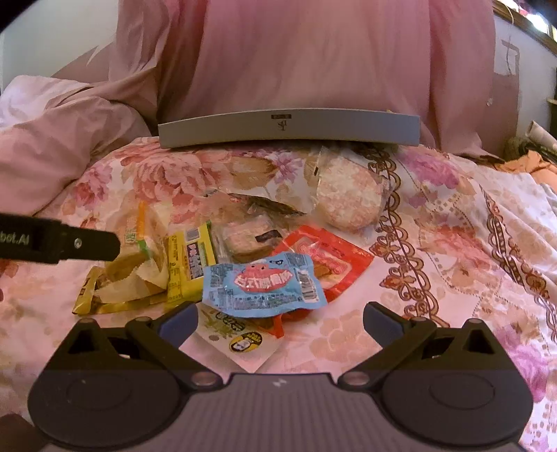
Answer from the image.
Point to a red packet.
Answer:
<327, 257>
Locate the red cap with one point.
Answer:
I'd need a view that shows the red cap, and this one doesn't.
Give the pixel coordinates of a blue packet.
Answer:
<261, 285>
